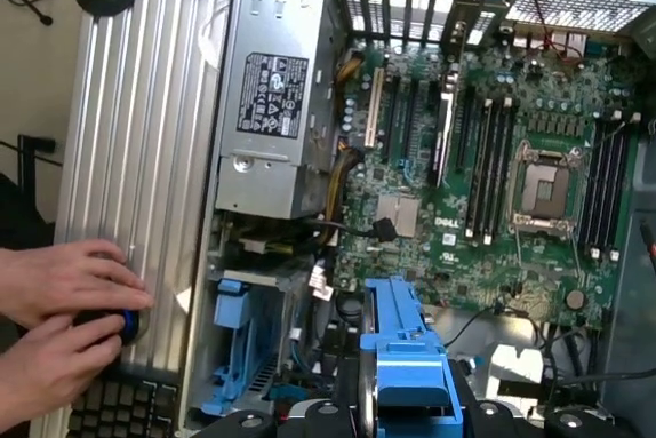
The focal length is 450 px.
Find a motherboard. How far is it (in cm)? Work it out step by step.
Pixel: (501, 183)
Endpoints: (466, 308), (500, 41)
Apparent size = √((500 − 466)² + (308 − 41)²) = 269 px
True size ≈ 29.6 cm
Distance = focal length × true size ÷ apparent size = 450 × 29.6 ÷ 269 = 49.5 cm
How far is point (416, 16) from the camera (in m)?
0.436
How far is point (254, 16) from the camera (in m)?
0.358
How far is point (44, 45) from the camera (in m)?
1.453
